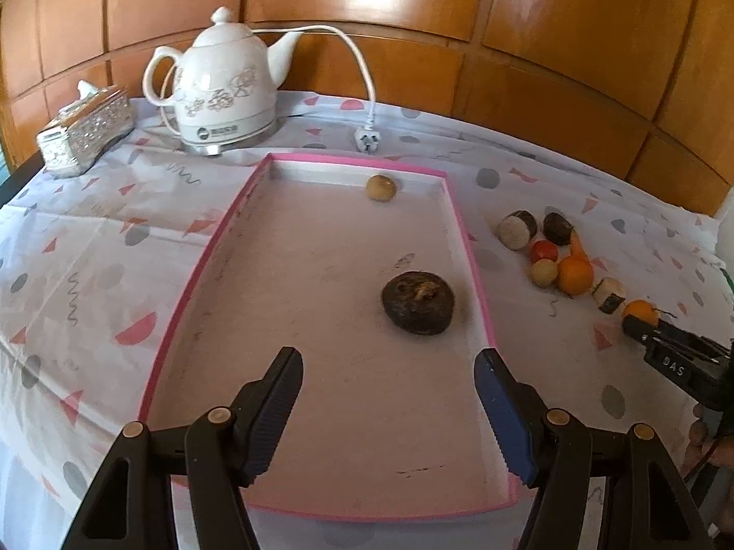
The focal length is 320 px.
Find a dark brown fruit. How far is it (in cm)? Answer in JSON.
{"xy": [417, 303], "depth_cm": 19.6}
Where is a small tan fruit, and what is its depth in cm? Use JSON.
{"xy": [381, 188], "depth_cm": 29.5}
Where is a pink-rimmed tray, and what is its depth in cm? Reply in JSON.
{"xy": [210, 249], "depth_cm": 19.7}
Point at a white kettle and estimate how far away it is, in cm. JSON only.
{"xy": [225, 84], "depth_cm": 29.9}
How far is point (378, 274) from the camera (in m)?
0.241
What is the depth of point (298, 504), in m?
0.121
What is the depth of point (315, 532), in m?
0.114
